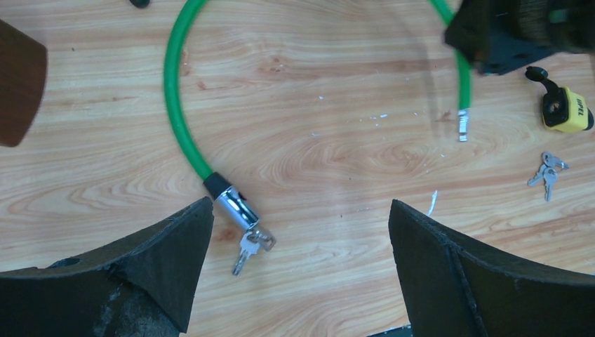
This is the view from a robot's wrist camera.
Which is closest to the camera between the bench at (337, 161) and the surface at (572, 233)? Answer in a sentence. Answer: The bench at (337, 161) is closer.
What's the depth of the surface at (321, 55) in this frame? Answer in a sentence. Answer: I'd say 13 inches.
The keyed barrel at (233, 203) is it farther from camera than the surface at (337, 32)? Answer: no
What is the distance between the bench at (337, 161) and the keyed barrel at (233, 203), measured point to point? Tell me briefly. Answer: Roughly 4 inches in a straight line.
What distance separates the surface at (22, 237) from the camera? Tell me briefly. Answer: Maybe 9 inches.
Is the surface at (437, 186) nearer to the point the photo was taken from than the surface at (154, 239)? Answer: no
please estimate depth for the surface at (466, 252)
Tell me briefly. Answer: Approximately 3 inches.
